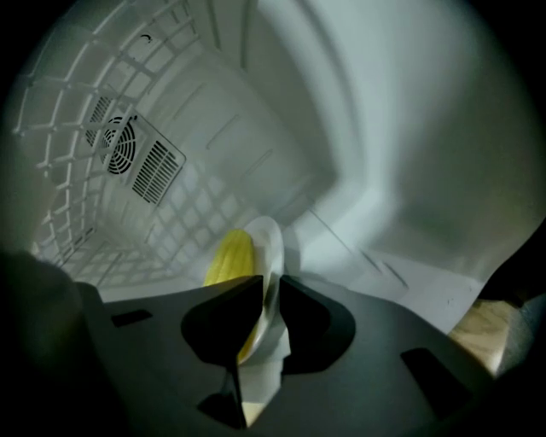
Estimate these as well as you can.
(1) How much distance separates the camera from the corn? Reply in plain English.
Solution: From the lens, the corn is about 10.7 cm away.
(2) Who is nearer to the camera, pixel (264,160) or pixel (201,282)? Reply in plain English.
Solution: In this photo, of pixel (264,160) and pixel (201,282), the one closer to the camera is pixel (264,160).
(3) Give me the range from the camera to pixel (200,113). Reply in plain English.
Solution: The distance from the camera to pixel (200,113) is 11.5 cm.
